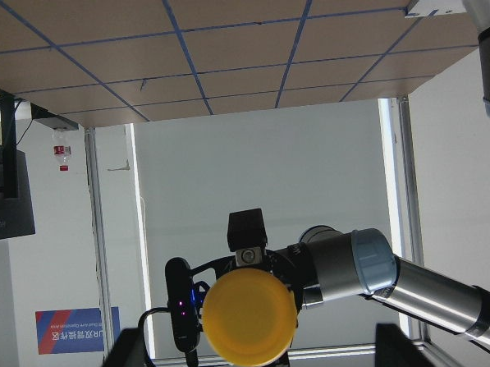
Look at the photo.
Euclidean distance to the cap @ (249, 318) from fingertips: 0.049 meters
